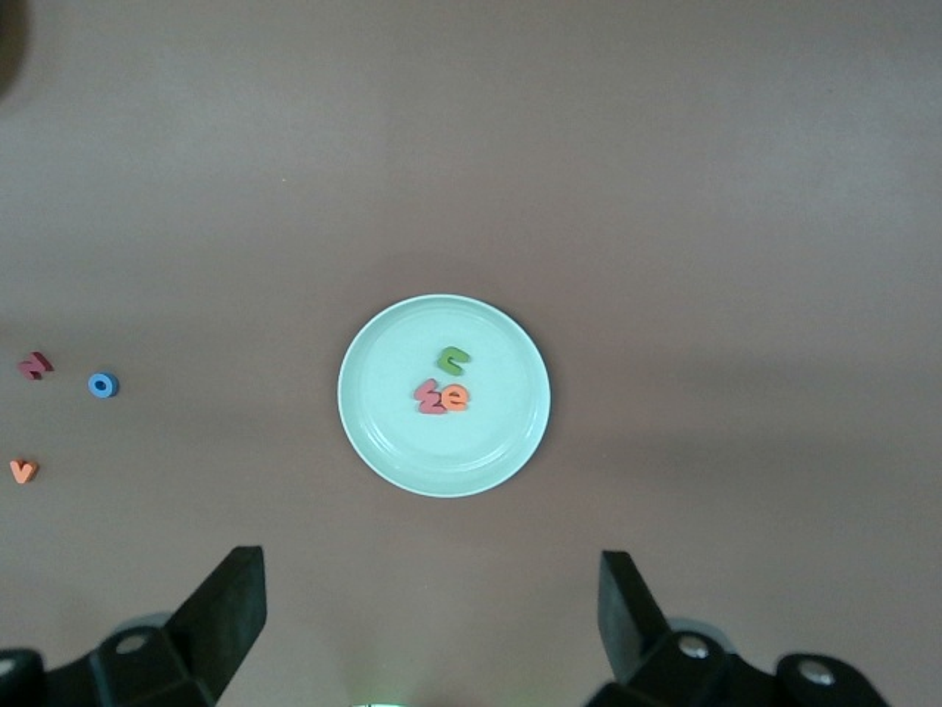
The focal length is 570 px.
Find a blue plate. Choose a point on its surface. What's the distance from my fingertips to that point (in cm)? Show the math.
Where the fingertips would meet: pixel (437, 563), depth ≈ 16.4 cm
Blue plate: pixel (459, 452), depth ≈ 56.4 cm
Ahead = object depth - fingertip depth = 56.4 - 16.4 = 40.0 cm
Right of the fingertips ≈ -0.4 cm
Down from the fingertips ≈ 3.6 cm
Total distance = sqrt(ahead^2 + right^2 + down^2) = sqrt(40.0^2 + (-0.4)^2 + 3.6^2) = 40.2 cm
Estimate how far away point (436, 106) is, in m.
0.495
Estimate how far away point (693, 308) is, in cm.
52.5
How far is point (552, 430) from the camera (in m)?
0.559
